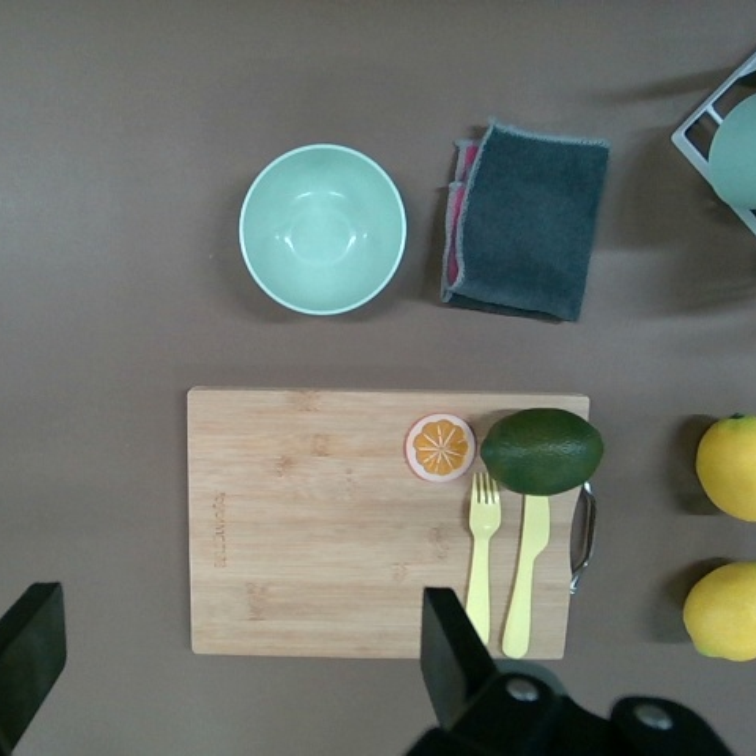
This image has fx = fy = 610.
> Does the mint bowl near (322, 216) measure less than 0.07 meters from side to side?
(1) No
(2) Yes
(1) No
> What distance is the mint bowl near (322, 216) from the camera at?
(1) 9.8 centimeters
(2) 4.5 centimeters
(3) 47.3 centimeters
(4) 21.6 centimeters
(3) 47.3 centimeters
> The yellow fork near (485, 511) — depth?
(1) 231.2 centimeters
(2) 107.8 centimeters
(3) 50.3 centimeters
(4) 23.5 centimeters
(3) 50.3 centimeters
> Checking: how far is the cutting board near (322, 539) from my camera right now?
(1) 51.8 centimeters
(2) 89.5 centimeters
(1) 51.8 centimeters
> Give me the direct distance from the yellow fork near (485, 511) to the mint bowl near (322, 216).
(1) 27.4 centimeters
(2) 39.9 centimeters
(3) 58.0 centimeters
(1) 27.4 centimeters
